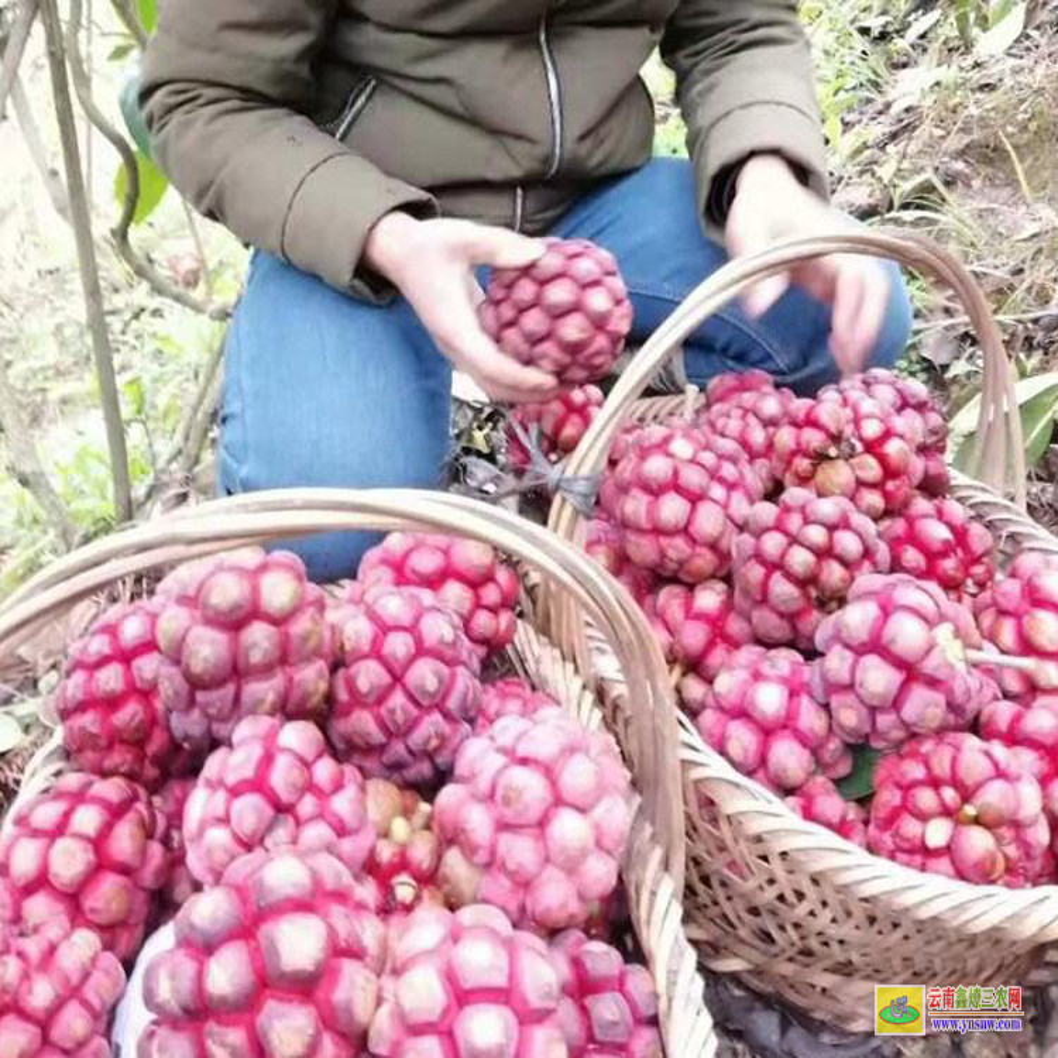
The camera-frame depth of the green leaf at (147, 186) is 170 cm.
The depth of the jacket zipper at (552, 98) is 153 cm.
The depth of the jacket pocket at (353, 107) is 154 cm.
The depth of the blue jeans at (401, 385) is 153 cm.
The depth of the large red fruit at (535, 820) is 110 cm.
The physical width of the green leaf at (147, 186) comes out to 5 cm.
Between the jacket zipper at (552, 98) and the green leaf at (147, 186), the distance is 39 cm.
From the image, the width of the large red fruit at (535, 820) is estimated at 11 cm.
